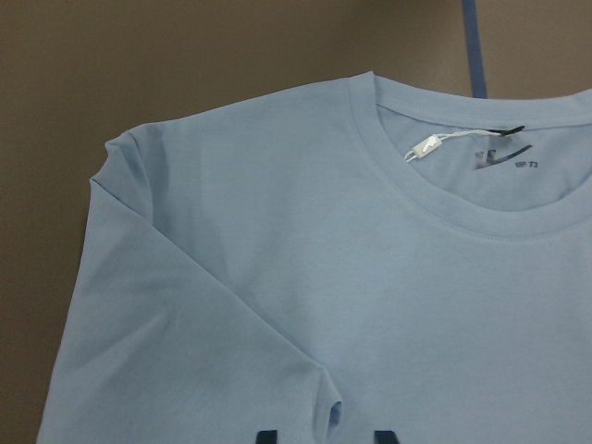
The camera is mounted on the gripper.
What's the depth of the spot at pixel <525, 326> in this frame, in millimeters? 233 millimeters.
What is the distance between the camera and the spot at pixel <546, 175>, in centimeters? 26.8 centimeters.
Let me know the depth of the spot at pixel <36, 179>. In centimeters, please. 24.3 centimeters.
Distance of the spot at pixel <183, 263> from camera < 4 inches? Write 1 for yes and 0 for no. 0
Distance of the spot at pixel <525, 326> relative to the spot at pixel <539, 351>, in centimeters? 1.4 centimeters.
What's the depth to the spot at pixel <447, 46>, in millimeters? 299 millimeters.
